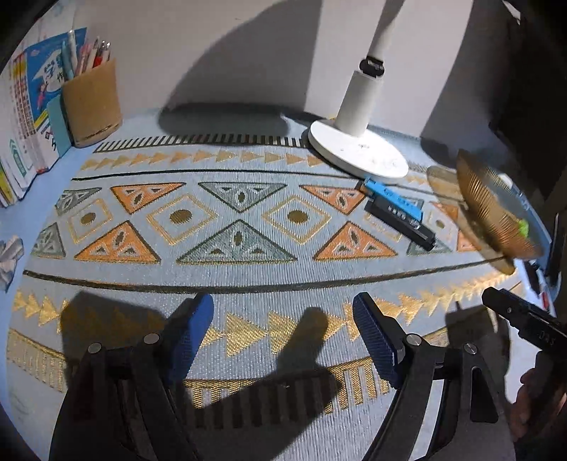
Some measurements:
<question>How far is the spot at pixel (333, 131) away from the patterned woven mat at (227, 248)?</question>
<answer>24.0 centimeters</answer>
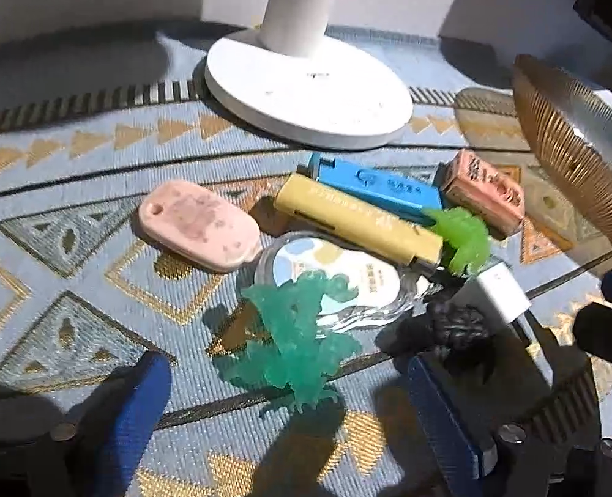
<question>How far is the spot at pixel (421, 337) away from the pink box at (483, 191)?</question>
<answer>11.9 centimeters</answer>
